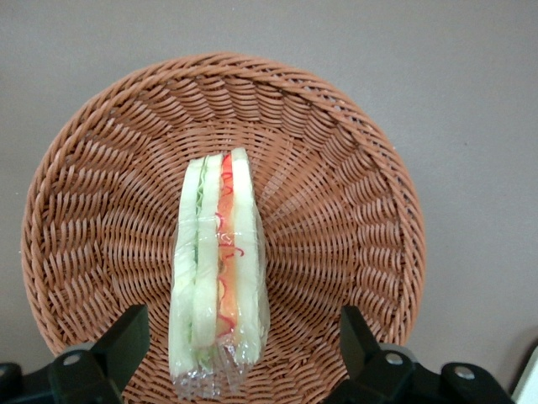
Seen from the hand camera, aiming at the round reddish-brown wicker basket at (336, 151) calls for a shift up.
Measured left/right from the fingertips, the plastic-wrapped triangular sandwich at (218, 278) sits 1.7cm to the left.
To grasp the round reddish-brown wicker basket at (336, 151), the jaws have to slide right.
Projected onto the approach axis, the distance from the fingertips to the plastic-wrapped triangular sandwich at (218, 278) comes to 2.2cm.
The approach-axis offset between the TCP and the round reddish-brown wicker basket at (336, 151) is 9.7cm.
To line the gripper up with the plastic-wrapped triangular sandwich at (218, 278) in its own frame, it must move 0.9cm up.
